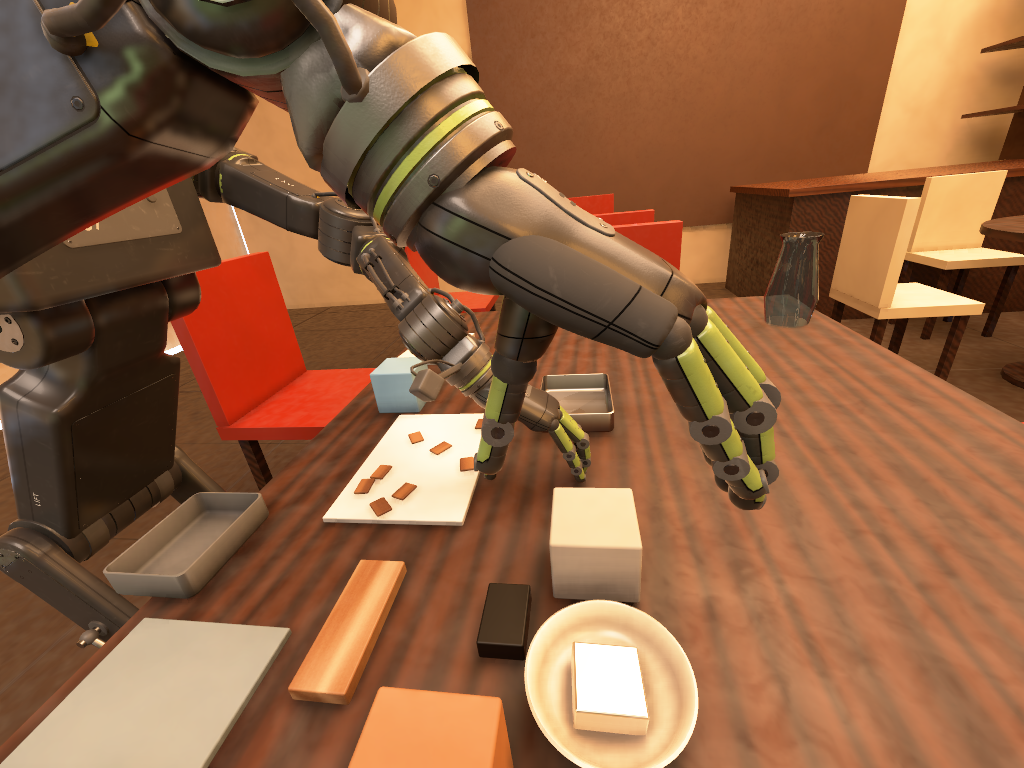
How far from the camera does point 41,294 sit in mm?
467

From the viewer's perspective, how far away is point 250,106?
167 millimetres

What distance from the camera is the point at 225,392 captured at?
141.7 cm

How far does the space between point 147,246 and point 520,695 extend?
2.324ft

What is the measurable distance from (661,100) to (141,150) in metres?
4.809

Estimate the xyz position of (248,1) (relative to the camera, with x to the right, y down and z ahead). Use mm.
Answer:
(-71, -104, 116)

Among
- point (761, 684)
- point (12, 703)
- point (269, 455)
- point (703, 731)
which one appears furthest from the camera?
point (269, 455)

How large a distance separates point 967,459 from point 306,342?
431.4cm

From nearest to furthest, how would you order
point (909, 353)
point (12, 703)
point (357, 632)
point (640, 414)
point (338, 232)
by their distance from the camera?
point (357, 632)
point (338, 232)
point (640, 414)
point (12, 703)
point (909, 353)

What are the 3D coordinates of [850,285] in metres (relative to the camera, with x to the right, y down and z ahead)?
(1.662, -0.484, 2.097)

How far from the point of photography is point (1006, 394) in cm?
208.5

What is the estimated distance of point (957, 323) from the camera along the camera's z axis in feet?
6.257

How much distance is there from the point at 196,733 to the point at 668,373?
0.433 metres

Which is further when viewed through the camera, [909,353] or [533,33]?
[533,33]

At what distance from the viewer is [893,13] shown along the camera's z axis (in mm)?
3486

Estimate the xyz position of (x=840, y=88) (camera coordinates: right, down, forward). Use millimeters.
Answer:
(2871, -2582, 3733)

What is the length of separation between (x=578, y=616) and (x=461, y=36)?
500.7 cm

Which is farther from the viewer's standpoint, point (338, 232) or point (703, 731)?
point (338, 232)

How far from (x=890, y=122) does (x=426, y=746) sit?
5571mm

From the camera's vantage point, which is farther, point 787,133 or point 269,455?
point 787,133

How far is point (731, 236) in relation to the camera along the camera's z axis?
13.595ft

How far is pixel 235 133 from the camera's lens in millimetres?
171

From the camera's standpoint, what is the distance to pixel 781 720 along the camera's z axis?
11.85 inches
